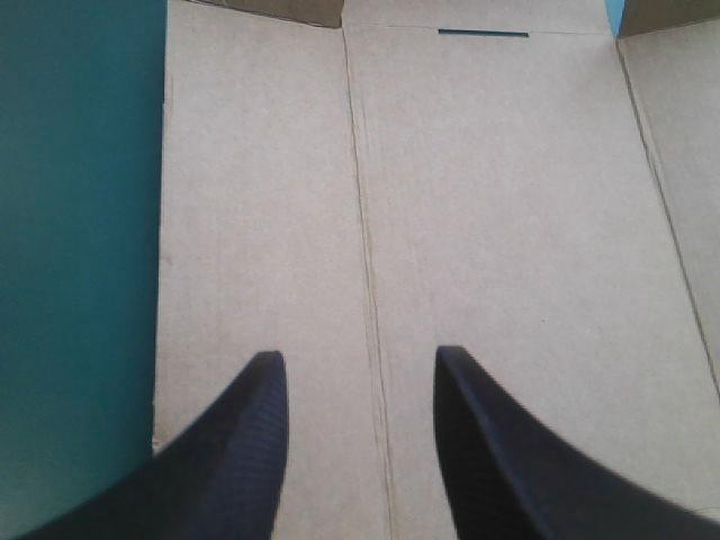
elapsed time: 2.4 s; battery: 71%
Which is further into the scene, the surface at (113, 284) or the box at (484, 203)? The box at (484, 203).
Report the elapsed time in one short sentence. The elapsed time is 2.4 s.
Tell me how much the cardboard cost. I can't tell what the cardboard cost from a photo.
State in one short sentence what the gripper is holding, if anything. The gripper isn't holding anything.
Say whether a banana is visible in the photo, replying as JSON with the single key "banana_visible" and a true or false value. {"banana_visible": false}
